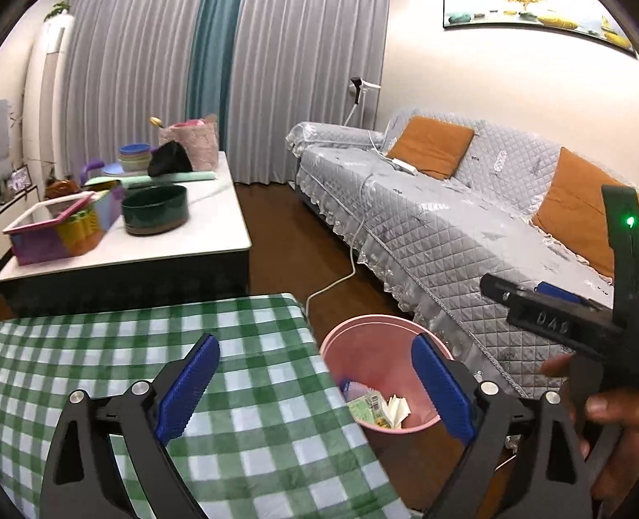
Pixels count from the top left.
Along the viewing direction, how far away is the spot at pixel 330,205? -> 129.1cm
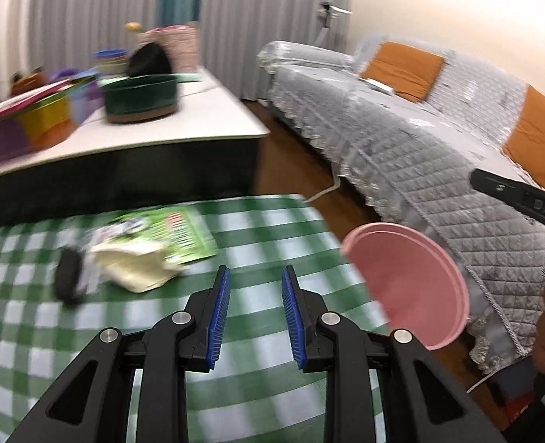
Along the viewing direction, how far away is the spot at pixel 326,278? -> 26.3cm
